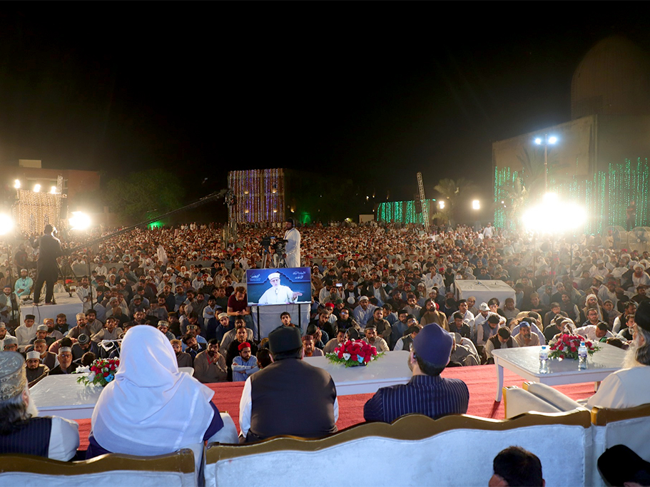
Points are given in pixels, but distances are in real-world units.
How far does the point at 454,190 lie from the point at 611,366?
4159 centimetres

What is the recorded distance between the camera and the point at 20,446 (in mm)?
2363

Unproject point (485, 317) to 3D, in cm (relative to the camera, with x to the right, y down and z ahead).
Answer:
(264, 122, 808)

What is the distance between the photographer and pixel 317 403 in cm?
287

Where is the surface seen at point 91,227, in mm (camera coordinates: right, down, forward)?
(-17473, -1175, 35869)

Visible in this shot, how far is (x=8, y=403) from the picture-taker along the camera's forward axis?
7.69 feet

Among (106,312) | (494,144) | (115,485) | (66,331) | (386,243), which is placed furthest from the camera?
(494,144)

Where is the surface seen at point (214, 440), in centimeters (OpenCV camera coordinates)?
(-65, 116, 285)

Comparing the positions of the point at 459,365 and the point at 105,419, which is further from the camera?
the point at 459,365

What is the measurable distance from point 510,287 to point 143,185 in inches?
1549

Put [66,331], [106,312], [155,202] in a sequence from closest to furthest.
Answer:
[66,331] → [106,312] → [155,202]

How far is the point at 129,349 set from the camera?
2.53 metres

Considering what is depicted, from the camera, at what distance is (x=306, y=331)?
851 centimetres

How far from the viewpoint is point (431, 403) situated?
2.88 m

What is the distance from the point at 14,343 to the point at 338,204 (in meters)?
50.1

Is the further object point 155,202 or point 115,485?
point 155,202

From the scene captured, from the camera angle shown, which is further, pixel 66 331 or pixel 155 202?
pixel 155 202

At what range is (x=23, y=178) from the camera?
133 ft

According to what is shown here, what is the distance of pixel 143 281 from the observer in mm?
11230

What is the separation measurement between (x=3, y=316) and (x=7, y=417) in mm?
8504

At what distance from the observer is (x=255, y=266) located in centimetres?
1441

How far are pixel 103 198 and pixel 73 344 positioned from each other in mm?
41564

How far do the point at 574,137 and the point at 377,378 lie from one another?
92.0 feet
